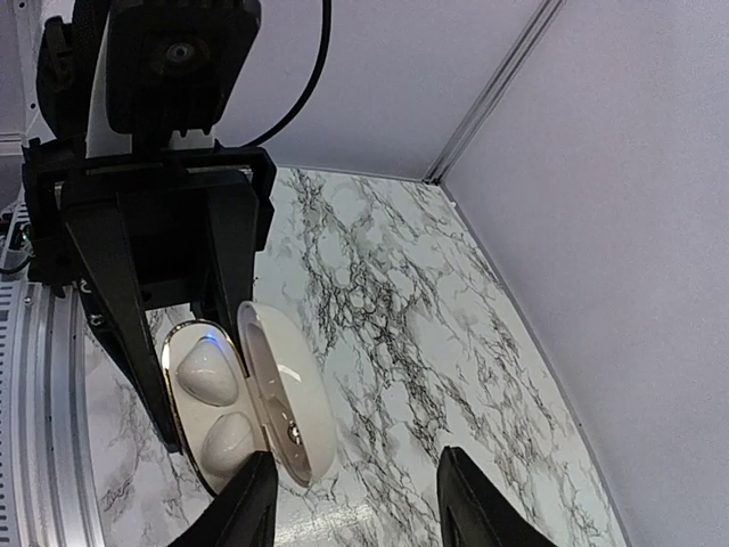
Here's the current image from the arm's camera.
the spot at 195,172 z-depth	13.4cm
the spot at 362,104 depth estimate	71.8cm
distance camera to the spot at 203,482	8.8cm
farther object (the spot at 586,342 | the spot at 40,409)	the spot at 586,342
